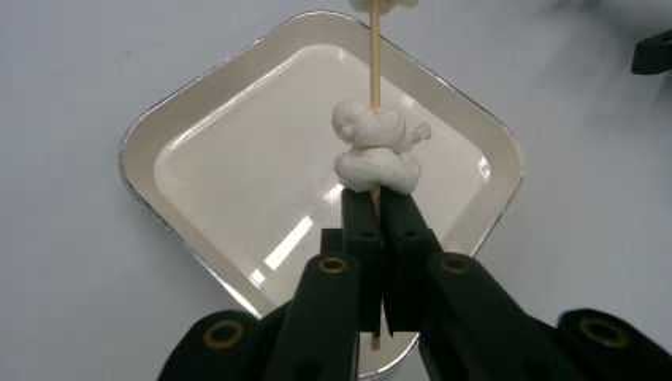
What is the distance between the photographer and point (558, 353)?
4.8 centimetres

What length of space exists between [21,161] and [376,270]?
174mm

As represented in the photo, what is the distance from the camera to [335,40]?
8.16 inches

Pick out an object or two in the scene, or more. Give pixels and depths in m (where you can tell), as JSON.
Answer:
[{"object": "thin wooden skewer", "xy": [374, 54]}, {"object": "white rectangular tray", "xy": [206, 159], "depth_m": 0.166}]

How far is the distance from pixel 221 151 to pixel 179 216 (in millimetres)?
38

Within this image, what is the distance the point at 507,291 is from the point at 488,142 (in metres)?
0.078

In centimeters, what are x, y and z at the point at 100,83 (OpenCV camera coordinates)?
(-12.3, -5.6, 17.9)

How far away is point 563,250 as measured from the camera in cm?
17.5

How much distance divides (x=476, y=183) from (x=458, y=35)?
0.116 meters

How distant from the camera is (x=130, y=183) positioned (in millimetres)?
139

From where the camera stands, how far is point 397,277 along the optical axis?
0.248 ft

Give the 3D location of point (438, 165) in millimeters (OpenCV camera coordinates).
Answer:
(54, -13, 183)

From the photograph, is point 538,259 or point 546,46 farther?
point 546,46

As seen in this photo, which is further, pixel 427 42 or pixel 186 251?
pixel 427 42

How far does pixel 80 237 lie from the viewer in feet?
0.476

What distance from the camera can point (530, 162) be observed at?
196 mm

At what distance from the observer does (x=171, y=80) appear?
0.610 feet

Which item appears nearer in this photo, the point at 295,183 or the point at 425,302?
the point at 425,302
